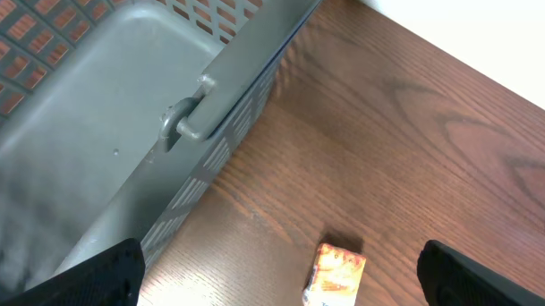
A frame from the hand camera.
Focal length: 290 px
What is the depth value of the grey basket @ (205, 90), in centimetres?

16.9 centimetres

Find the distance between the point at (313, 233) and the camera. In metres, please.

0.363 metres

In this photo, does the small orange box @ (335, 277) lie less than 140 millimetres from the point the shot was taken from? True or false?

False

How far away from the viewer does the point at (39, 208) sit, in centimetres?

34.9 centimetres

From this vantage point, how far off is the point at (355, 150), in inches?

15.2 inches

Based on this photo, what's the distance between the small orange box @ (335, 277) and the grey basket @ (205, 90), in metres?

0.258 metres

